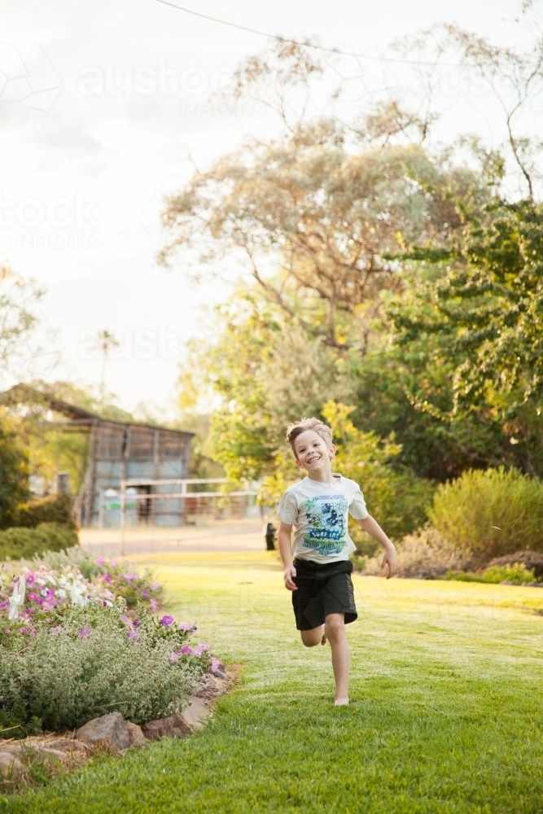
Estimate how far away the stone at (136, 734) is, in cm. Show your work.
Endpoints: (128, 721), (134, 747)
True size ≈ 12.9 cm
Size in pixels = √((134 − 128)² + (747 − 721)²) = 27 px
Focal length ≈ 900 px
Distance = focal length × true size ÷ size in pixels = 900 × 12.9 ÷ 27 = 430.0 cm
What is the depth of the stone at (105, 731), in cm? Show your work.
Endpoints: (75, 734), (128, 734)
True size ≈ 24.9 cm
Size in pixels = 128 − 75 = 53 px
Distance = focal length × true size ÷ size in pixels = 900 × 24.9 ÷ 53 = 422.8 cm
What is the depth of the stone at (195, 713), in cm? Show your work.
Endpoints: (208, 700), (191, 728)
True size ≈ 17.1 cm
Size in pixels = √((208 − 191)² + (728 − 700)²) = 33 px
Distance = focal length × true size ÷ size in pixels = 900 × 17.1 ÷ 33 = 466.4 cm
